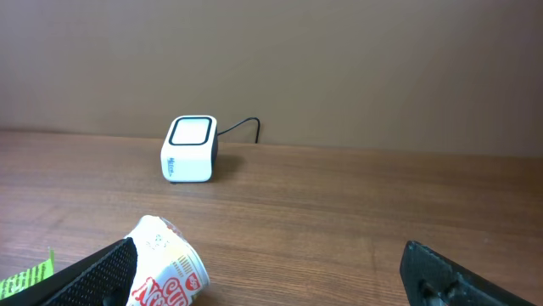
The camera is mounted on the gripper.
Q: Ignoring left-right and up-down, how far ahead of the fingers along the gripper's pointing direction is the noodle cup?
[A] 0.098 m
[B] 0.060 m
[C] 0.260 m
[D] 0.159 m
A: [A]
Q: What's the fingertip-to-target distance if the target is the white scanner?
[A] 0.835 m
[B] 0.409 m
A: [B]
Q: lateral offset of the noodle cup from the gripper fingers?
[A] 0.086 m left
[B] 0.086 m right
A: [A]
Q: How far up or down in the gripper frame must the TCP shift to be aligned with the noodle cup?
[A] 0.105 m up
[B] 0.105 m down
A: [B]
